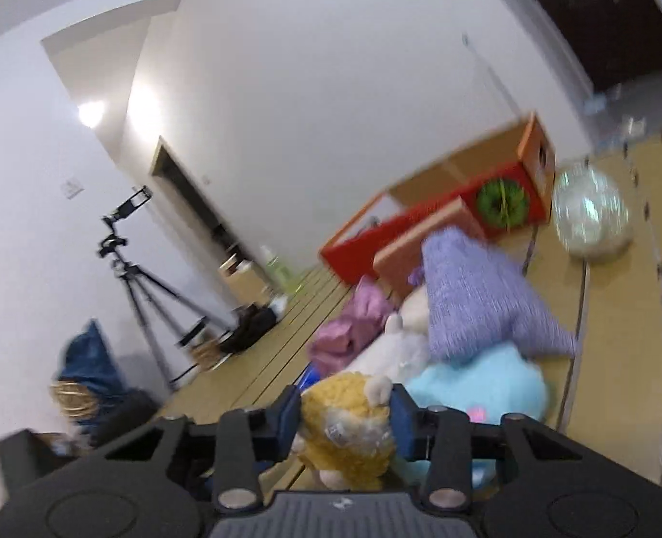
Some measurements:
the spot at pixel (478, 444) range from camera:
8.1 cm.
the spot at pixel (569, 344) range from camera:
16.3 cm.
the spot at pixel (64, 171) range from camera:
125.8 cm.
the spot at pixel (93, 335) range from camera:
105.1 cm.
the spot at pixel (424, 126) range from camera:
159.9 cm.
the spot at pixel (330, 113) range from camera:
188.5 cm.
